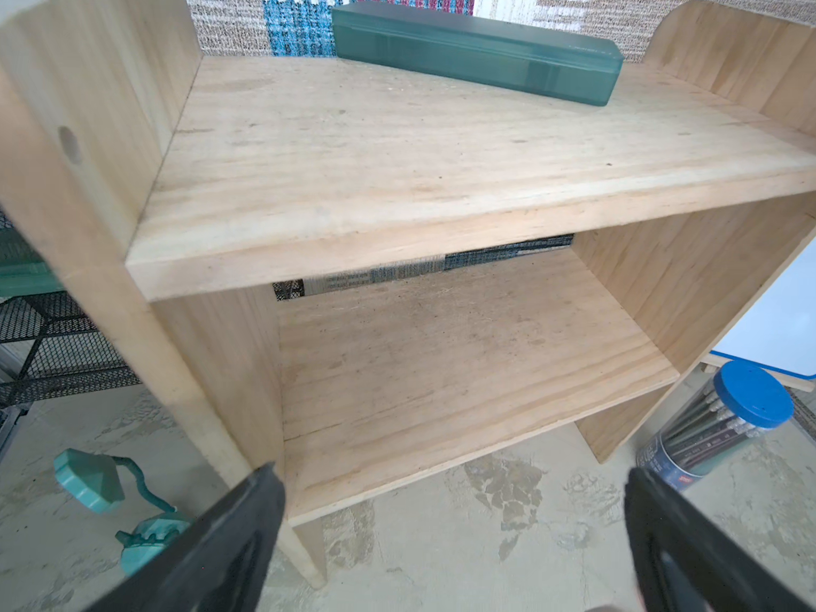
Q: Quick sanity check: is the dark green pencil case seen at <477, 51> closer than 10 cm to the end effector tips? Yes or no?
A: No
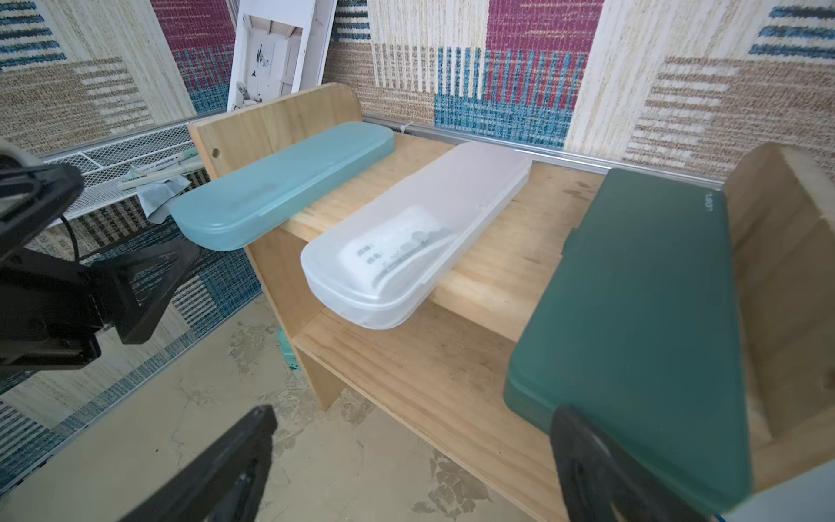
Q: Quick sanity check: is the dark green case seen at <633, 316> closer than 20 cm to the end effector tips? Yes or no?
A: Yes
